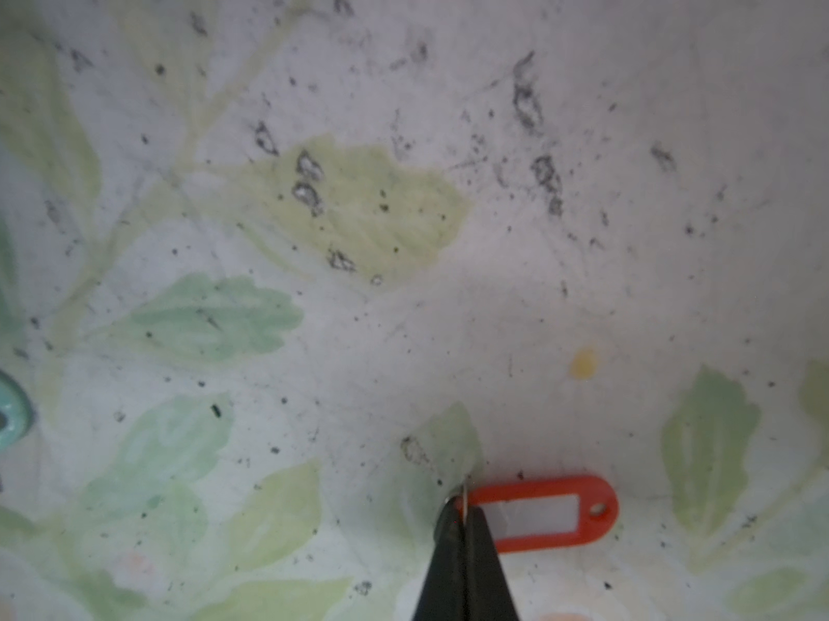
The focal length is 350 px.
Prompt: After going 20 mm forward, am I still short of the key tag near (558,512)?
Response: nope

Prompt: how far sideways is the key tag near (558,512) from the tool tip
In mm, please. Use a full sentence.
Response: Compared with the fingertips, the key tag near (558,512) sits off to the side by 29 mm right.

